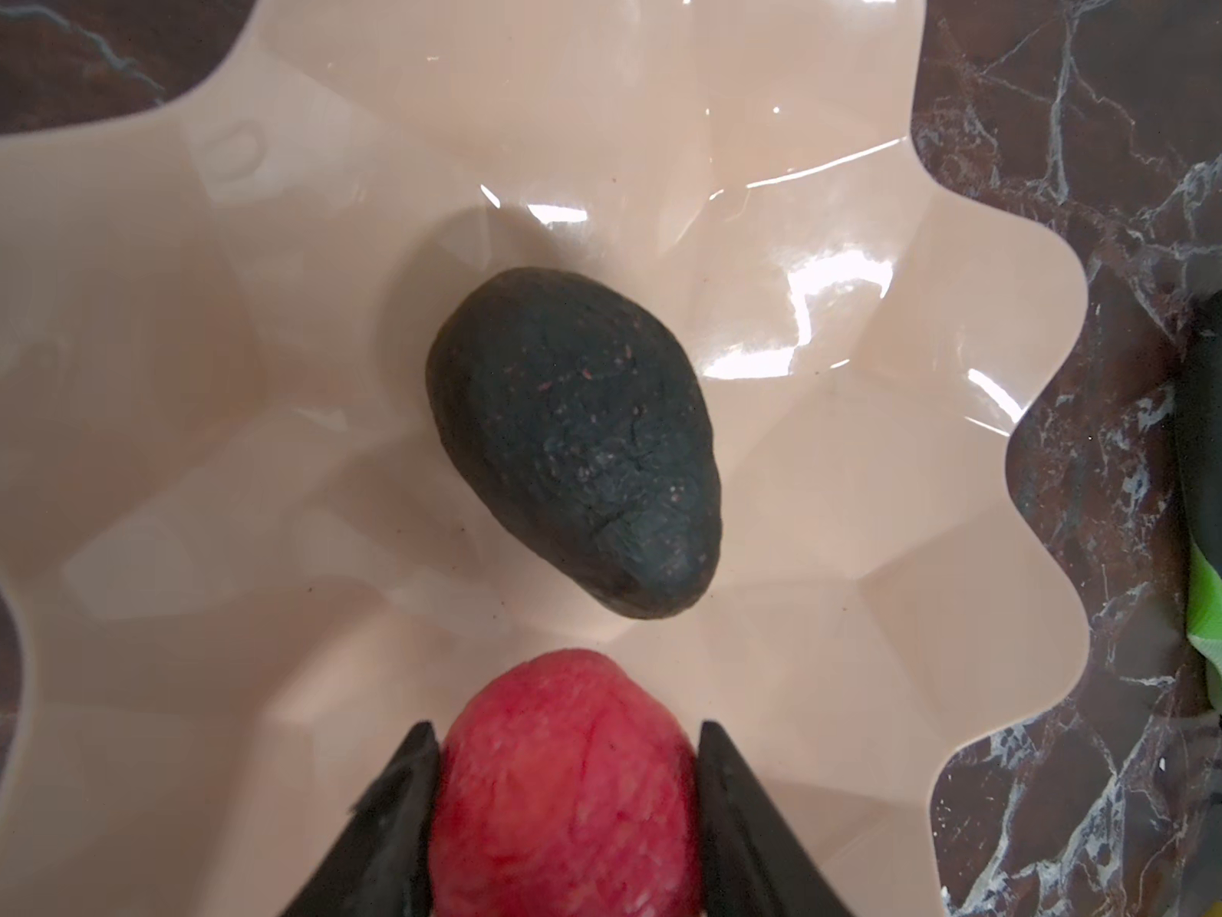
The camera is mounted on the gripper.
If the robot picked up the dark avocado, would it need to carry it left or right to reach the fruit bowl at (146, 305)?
Left.

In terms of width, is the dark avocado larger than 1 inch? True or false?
True.

